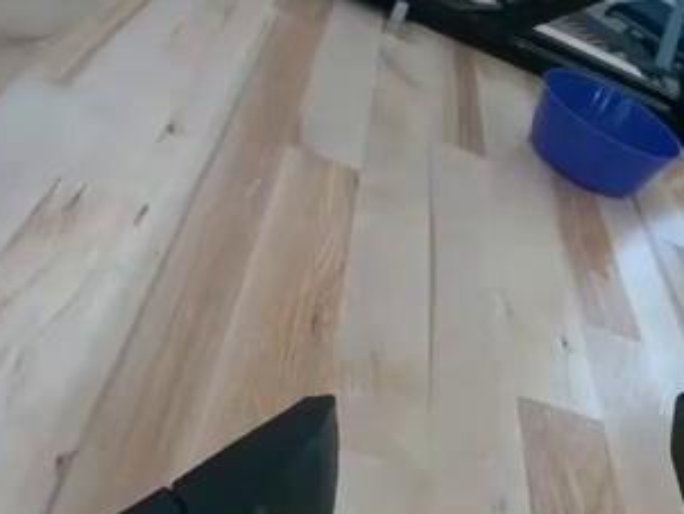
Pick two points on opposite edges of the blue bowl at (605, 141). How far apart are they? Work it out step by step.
Real span ≈ 10.2 cm
Edge pixels: (536, 106), (660, 168)
Apparent span = √((660 − 536)² + (168 − 106)²) = 139 px
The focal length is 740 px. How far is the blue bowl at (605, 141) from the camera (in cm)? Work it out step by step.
Depth = focal length × real span ÷ apparent span = 740 × 10.2 ÷ 139 = 54.3 cm
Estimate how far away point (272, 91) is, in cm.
45.6
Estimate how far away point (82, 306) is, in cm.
27.2
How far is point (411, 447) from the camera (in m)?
0.29
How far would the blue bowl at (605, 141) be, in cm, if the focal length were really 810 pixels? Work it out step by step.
Depth = focal length × real span ÷ apparent span = 810 × 10.2 ÷ 139 = 59.4 cm
